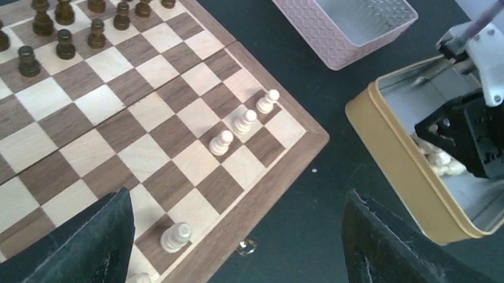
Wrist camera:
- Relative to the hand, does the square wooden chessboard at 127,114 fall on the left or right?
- Left
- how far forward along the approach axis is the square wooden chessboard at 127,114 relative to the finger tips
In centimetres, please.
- ~18 cm
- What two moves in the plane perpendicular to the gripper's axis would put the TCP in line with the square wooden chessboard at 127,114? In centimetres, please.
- Left 10 cm / down 7 cm
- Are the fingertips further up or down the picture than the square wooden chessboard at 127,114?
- Down
